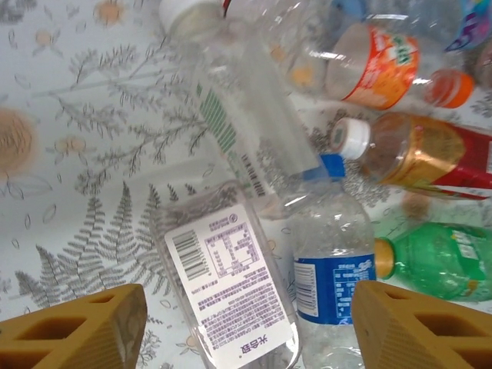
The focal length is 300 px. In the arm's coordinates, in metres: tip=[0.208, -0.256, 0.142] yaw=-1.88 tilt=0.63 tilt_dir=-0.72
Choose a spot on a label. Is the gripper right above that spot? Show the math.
Label: pixel (216, 251)
Where the gripper would land: (206, 262)
Offset right in the image ≈ 0.005 m
Offset up in the image ≈ 0.006 m
Image right, in the arm's axes = (cos(yaw), sin(yaw)) = (cos(-1.88), sin(-1.88)) = (-0.304, -0.953)
Image up, in the arm's axes = (-sin(yaw), cos(yaw)) = (0.953, -0.304)
Move = offset right × image right + offset up × image up = 0.005 × (-0.304, -0.953) + 0.006 × (0.953, -0.304) = (0.004, -0.007) m
Goal = tip + move = (0.208, -0.256) + (0.004, -0.007) = (0.212, -0.263) m
Distance to move = √(0.004² + (-0.007)²) = 0.008 m
Lined up (within 0.02 m)? 0.008 < 0.02, so yes
